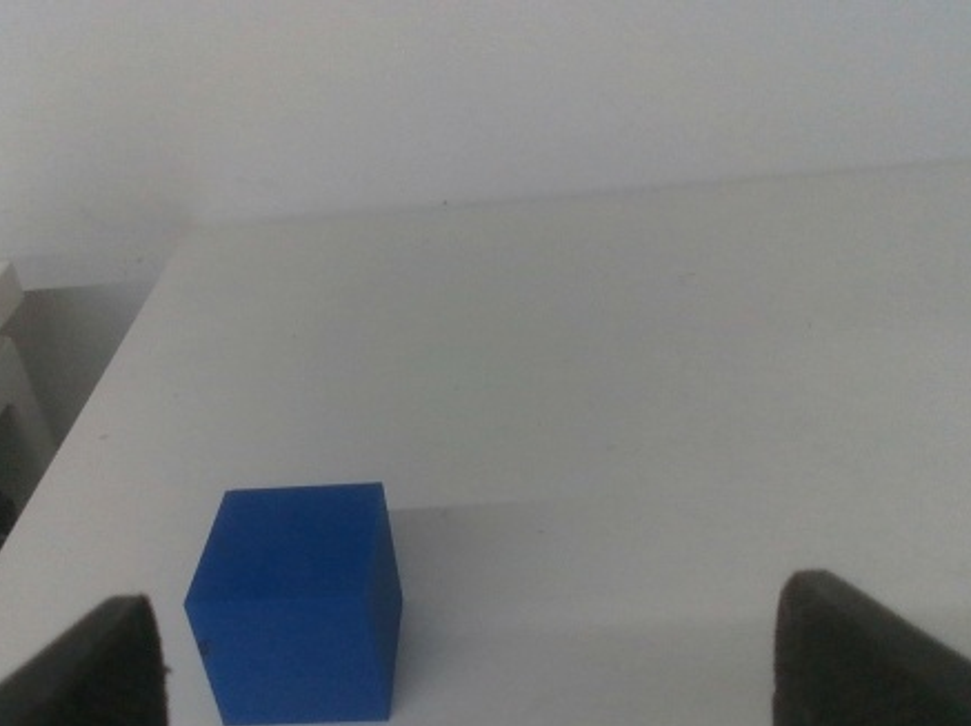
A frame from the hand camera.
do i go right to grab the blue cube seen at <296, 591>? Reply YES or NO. NO
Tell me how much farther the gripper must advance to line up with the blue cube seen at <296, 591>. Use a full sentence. Along where the gripper points, the separation between its tips and the blue cube seen at <296, 591> is 118 millimeters.
